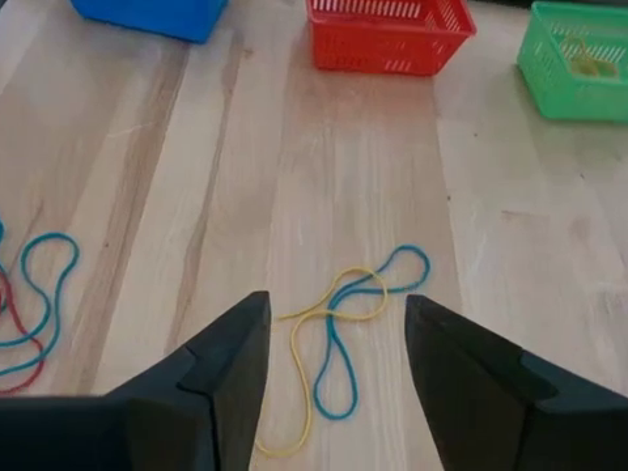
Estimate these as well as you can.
Prompt: Does the right side of the frame lie nearer to the green basket located at <594, 87> than the left side does?
Response: Yes

Prompt: Would cropping away the right half of the photo leave the part of the green basket located at <594, 87> in it?
Response: No

